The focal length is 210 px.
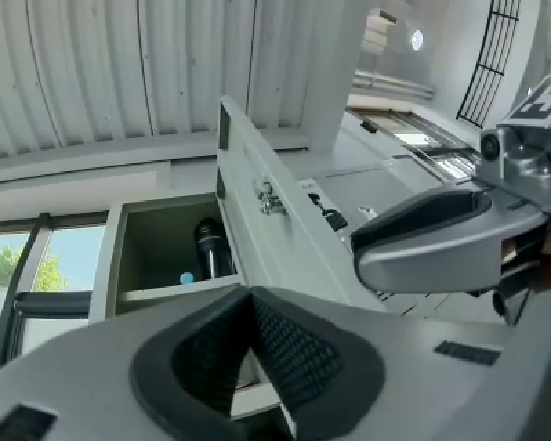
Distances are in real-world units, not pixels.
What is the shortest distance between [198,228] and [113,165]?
42.20 inches

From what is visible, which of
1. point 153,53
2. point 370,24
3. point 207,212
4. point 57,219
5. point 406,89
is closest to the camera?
point 207,212

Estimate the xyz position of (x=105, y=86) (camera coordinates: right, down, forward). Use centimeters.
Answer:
(-104.5, -79.5, 85.9)

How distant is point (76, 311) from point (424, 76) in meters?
7.917

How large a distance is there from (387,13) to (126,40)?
494.0 centimetres

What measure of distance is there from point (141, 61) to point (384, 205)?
1448 millimetres

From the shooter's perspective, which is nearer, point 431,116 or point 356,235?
point 356,235

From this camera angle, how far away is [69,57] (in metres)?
0.619

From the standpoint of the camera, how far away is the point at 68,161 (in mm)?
918

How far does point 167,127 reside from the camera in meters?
1.251

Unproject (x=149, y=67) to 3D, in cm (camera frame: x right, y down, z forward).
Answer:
(-74.9, -90.8, 89.9)

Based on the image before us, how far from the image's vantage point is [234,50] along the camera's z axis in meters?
1.040

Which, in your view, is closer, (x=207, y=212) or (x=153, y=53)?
(x=207, y=212)

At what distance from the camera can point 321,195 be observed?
1.847 ft

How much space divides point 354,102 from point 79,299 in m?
5.144

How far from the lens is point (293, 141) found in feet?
5.121

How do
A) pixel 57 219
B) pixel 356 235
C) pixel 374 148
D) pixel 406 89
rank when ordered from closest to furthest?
pixel 356 235
pixel 57 219
pixel 374 148
pixel 406 89

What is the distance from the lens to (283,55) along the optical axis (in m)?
1.185

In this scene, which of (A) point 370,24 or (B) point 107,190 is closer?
(B) point 107,190

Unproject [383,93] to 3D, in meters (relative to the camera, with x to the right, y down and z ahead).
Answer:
(2.712, -2.931, 4.234)

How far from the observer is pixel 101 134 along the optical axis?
1069 millimetres

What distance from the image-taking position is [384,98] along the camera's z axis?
4.214 m

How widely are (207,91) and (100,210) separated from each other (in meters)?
1.149
